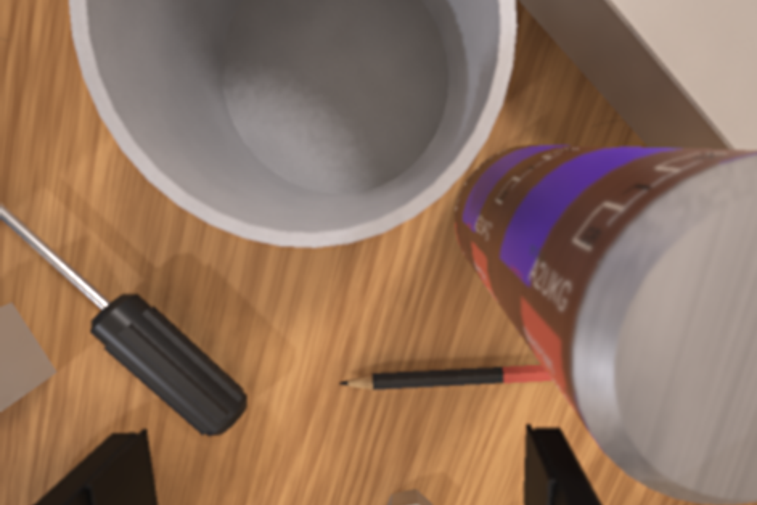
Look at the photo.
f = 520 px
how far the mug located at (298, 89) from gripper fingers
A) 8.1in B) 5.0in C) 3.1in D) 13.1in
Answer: B) 5.0in
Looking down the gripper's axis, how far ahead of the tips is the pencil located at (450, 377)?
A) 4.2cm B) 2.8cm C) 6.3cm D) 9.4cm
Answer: D) 9.4cm
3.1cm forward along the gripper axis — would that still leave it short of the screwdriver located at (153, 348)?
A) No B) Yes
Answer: B) Yes
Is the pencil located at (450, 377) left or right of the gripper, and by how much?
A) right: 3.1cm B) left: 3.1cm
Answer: A) right: 3.1cm
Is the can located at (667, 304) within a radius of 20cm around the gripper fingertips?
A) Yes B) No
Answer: A) Yes
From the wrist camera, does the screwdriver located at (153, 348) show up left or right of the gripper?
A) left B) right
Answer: A) left
